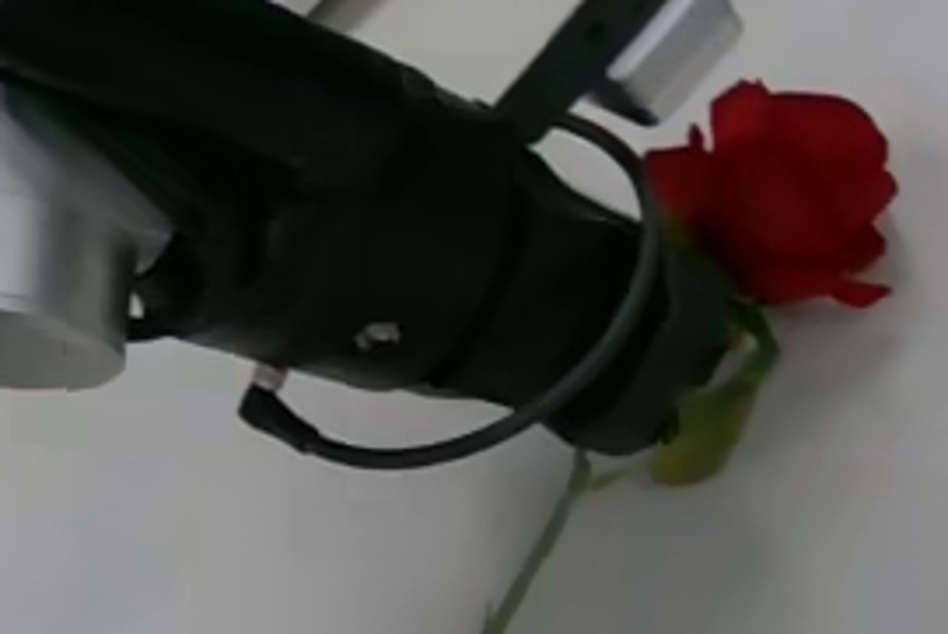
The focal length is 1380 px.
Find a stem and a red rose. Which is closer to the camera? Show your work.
Stem: at (540, 551), depth ≈ 48.6 cm
Red rose: at (785, 201), depth ≈ 43.3 cm
Compare the depths: 43.3 < 48.6
Closer: red rose
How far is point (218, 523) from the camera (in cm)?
60.3
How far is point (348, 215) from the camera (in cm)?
33.6
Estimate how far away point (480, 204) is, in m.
0.355
